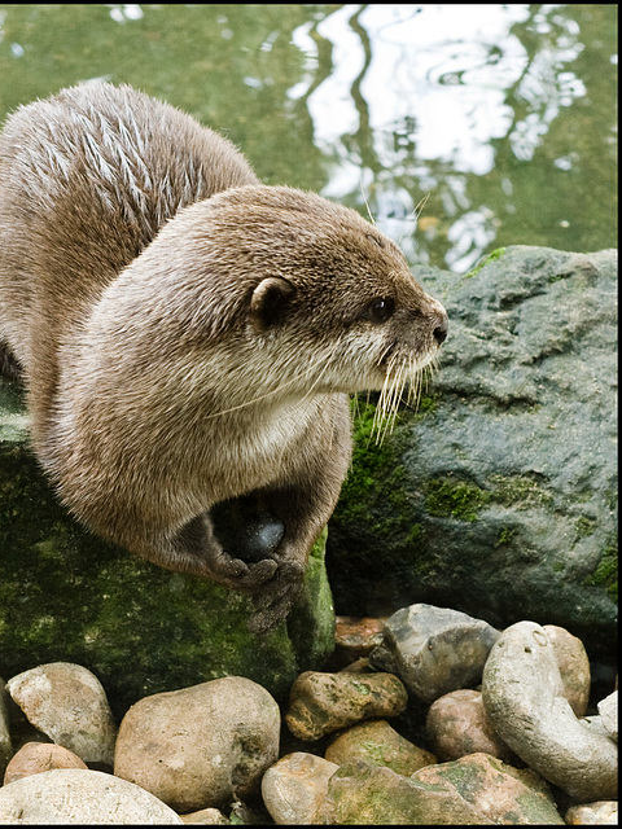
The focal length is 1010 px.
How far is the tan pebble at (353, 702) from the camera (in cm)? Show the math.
Edge pixels: (288, 706), (406, 706)
True span ≈ 30.3 cm
Span in pixels = 406 - 288 = 118 px
Depth = focal length × true span / span in pixels = 1010 × 30.3 / 118 = 259.3 cm
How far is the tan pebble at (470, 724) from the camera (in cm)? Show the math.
Edge pixels: (433, 752), (511, 752)
True span ≈ 19.7 cm
Span in pixels = 511 - 433 = 78 px
Depth = focal length × true span / span in pixels = 1010 × 19.7 / 78 = 255.1 cm
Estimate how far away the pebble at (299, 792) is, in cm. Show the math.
Edge pixels: (261, 788), (327, 788)
True span ≈ 15.3 cm
Span in pixels = 327 - 261 = 66 px
Depth = focal length × true span / span in pixels = 1010 × 15.3 / 66 = 234.1 cm
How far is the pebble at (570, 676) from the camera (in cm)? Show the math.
Edge pixels: (553, 625), (582, 716)
True span ≈ 25.4 cm
Span in pixels = √((582 - 553)² + (716 - 625)²) = 96 px
Depth = focal length × true span / span in pixels = 1010 × 25.4 / 96 = 267.2 cm
